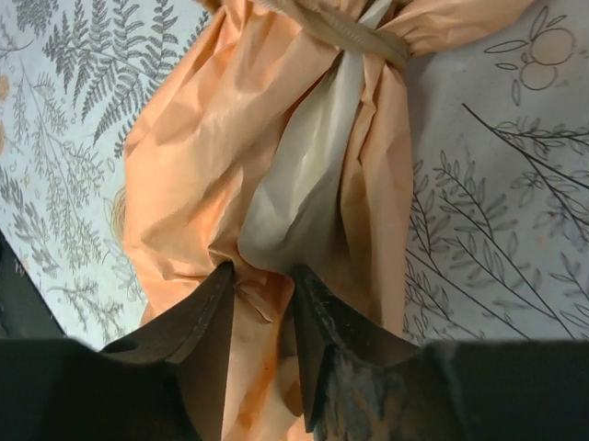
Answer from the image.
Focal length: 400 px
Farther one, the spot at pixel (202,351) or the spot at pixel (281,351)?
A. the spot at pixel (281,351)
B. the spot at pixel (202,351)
A
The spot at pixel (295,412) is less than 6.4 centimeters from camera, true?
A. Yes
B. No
B
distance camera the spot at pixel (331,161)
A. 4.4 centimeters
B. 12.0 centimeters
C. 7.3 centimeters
B
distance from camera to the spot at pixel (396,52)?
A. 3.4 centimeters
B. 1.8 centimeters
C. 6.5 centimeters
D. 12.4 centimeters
D
